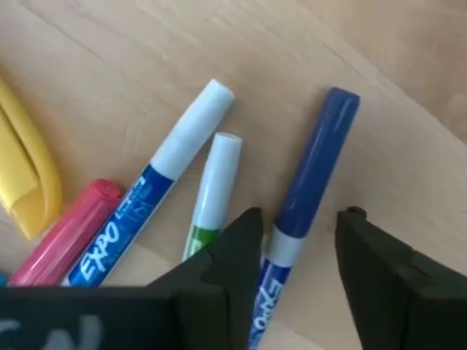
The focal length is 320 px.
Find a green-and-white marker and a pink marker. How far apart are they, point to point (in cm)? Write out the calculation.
Green-and-white marker: at (223, 160), depth ~ 10.0 cm
Pink marker: at (52, 259), depth ~ 10.2 cm
Offset across the image ~ 6.5 cm
Depth offset = 10.2 - 10.0 = 0.2 cm
Total distance = sqrt(offset across the image**2 + depth offset**2) = sqrt(6.5**2 + 0.2**2) = 6.5 cm
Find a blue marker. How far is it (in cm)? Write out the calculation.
Position in the image: (294, 220)
Opposite edges: (280, 213), (310, 225)
Apparent size = sqrt((310 - 280)**2 + (225 - 213)**2) = 32 px
Physical size ~ 1.1 cm
Distance = focal length * physical size / apparent size = 320 * 1.1 / 32 = 11.0 cm
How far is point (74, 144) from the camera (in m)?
0.101
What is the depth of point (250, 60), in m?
0.097
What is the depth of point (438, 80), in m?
0.102
